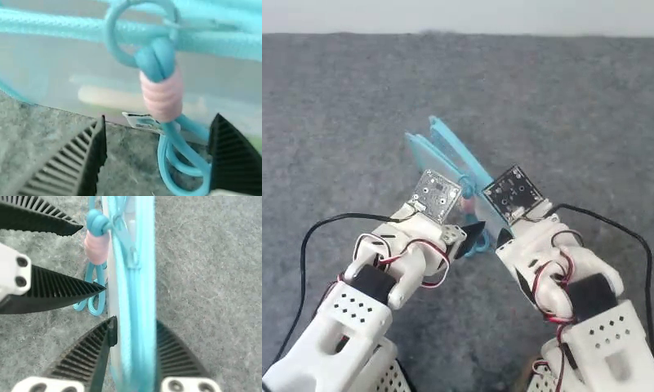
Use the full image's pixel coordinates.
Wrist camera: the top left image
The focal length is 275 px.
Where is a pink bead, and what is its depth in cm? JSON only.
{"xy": [159, 92], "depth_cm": 9.3}
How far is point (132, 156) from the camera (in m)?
0.19
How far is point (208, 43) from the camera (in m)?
0.09
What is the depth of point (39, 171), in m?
0.09
